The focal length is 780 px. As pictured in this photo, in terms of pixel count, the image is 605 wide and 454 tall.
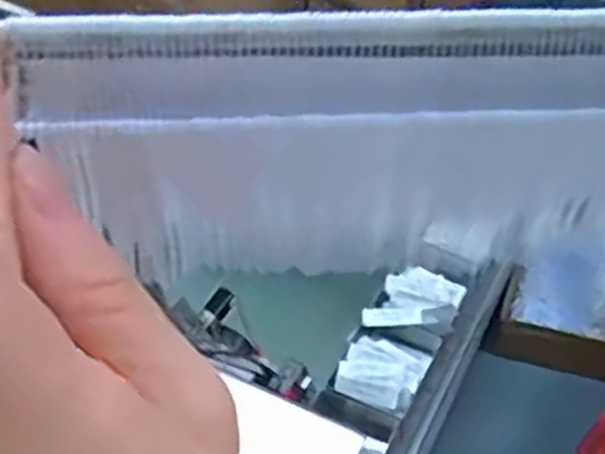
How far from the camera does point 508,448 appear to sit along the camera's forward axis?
4.678 feet

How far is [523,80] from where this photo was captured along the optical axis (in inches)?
6.46

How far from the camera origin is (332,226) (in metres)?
0.20

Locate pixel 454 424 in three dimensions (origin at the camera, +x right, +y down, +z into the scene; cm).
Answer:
(28.4, 36.9, 142.5)

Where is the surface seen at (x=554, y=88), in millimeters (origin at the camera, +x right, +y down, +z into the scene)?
(55, -30, 165)

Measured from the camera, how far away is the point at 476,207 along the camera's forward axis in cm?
19.4

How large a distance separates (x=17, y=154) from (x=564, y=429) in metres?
1.45

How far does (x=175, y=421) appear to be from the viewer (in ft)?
0.50

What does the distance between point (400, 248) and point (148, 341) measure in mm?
74

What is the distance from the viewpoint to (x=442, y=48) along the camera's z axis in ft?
0.52

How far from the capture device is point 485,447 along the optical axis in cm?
141.7

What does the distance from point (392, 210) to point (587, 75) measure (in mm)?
60

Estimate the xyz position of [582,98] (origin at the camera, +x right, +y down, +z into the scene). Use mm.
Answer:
(61, -28, 165)

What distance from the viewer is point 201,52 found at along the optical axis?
16.3 centimetres

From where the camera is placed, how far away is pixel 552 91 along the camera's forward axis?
166 mm
